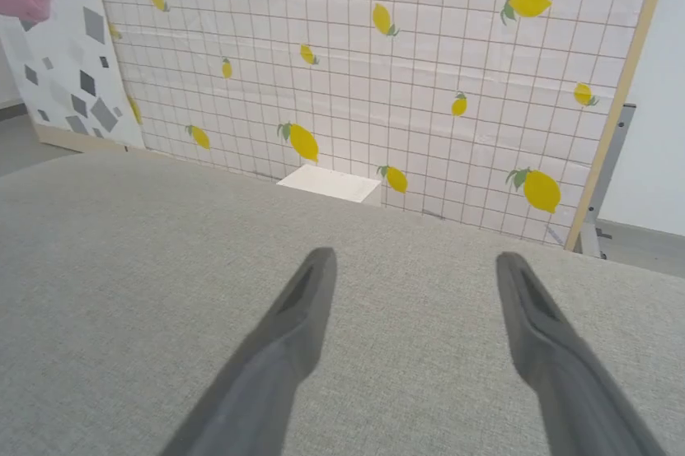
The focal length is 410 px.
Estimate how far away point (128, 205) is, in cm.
41.9
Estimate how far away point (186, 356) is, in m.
0.260
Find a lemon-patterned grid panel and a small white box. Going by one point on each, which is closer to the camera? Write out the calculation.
Lemon-patterned grid panel: pixel (385, 53), depth ≈ 85.5 cm
Small white box: pixel (332, 181), depth ≈ 100.6 cm
Comparison: 85.5 < 100.6
Answer: lemon-patterned grid panel
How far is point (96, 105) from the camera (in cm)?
123.8
